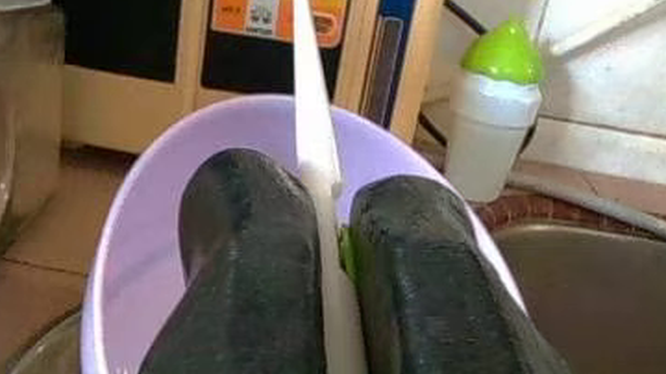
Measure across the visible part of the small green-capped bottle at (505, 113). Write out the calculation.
Physical size ≈ 5.1 cm
Edge pixels: (452, 100), (535, 121)
Apparent size = √((535 − 452)² + (121 − 100)²) = 86 px
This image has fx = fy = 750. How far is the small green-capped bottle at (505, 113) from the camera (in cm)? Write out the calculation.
Depth = focal length × physical size ÷ apparent size = 750 × 5.1 ÷ 86 = 44.5 cm
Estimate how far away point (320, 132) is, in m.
0.134
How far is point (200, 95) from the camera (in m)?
0.392
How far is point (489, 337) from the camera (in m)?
0.064
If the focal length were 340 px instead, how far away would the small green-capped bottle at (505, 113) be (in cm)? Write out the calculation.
Depth = focal length × physical size ÷ apparent size = 340 × 5.1 ÷ 86 = 20.2 cm
